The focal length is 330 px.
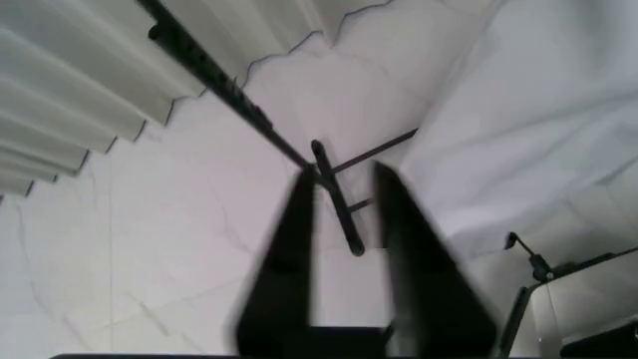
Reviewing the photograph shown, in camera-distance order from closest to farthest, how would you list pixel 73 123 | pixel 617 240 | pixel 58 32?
pixel 617 240
pixel 58 32
pixel 73 123

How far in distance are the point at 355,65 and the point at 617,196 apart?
2.830ft

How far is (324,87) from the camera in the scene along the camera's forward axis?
120.8 cm

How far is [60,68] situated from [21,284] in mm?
994

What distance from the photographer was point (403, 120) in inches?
41.92

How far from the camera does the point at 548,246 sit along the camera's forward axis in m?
0.826

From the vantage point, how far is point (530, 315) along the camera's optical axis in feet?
1.964

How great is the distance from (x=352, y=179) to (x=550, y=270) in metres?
0.573

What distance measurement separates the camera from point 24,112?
116.8 cm

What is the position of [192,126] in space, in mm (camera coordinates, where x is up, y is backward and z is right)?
(230, -1364, -517)

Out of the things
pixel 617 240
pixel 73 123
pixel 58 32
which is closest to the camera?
pixel 617 240

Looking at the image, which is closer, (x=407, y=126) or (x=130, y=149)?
(x=407, y=126)

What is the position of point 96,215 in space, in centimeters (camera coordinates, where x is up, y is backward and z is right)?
(-15.2, -139.0, -94.6)

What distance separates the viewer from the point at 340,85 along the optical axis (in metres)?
1.186

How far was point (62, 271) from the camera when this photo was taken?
4.443 feet

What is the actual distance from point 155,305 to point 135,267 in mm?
182

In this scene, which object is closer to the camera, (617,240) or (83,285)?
(617,240)

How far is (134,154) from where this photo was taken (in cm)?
142.7

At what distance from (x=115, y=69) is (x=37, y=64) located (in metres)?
0.215

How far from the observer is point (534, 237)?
843 millimetres

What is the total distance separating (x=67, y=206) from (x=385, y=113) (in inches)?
57.39

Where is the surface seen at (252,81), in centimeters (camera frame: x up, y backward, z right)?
(40.9, -133.1, -25.8)

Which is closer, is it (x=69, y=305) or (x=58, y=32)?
(x=58, y=32)
